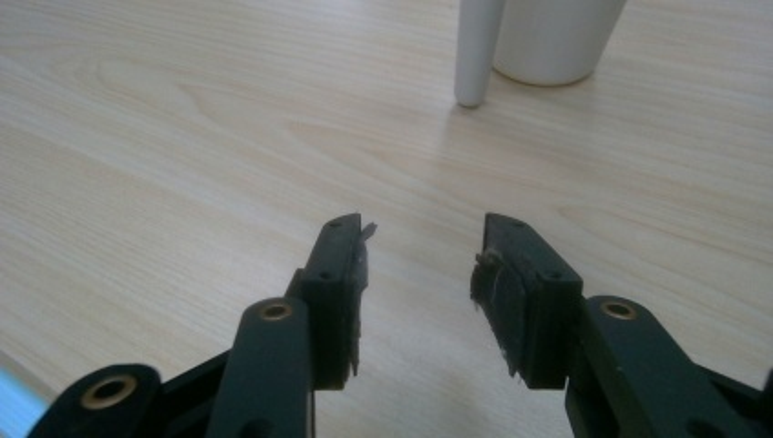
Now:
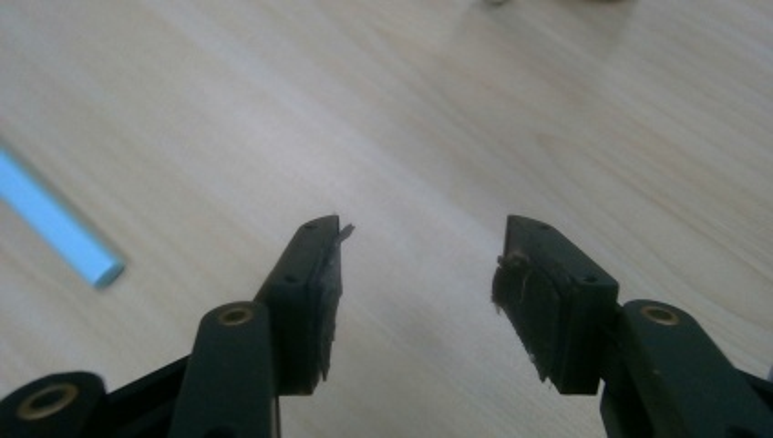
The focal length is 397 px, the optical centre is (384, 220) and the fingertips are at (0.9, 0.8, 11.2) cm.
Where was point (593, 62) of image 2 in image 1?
[580, 134]
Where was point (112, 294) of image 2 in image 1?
out of view
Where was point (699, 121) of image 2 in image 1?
[707, 161]
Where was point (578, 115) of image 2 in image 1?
[589, 182]
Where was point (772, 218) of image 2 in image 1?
out of view
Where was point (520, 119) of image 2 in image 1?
[535, 199]
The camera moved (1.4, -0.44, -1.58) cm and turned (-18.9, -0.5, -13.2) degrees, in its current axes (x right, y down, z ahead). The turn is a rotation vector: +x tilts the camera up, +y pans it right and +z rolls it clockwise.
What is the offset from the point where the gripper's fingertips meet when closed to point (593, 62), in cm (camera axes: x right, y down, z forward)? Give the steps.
In image 1: (580, 134)
Lens distortion: small
Corrected for the turn = (580, 134) rotated by (18.9, 0.5, 13.2) degrees = (640, 38)
Parallax in x = 640 - 593 = 47 px
Pixels from centre = 640 - 384 = 256 px
Depth = (focal length · move right - pixels from centre · move ahead) / parallax = (397 · 1.4 - 256 · (-1.58)) / 47 = (555.8 - (-404.48)) / 47 = 960.28 / 47 = 20.4 cm
Right of the camera = (x - centre x) · depth / focal length = (593 - 384) · 20.4 / 397 = 10.7 cm
Down from the camera = (y - centre y) · depth / focal length = (62 - 220) · 20.4 / 397 = -8.1 cm
From the fingertips = (right, down, depth) - fingertips = (10.7, -8.1, 20.4) - (0.9, 0.8, 11.2) = (9.8, -8.9, 9.2) cm
Between the fingers? no
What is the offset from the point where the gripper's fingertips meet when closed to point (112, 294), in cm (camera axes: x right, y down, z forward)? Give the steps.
In image 1: out of view, so can't triangulate
Estimated depth ≈ 15.7 cm
Right of the camera ≈ -10.9 cm
Down from the camera ≈ 3.0 cm
From the fingertips = (right, down, depth) - fingertips = (-10.9, 3.0, 15.7) - (0.9, 0.8, 11.2) = (-11.8, 2.2, 4.5) cm
Between the fingers? no
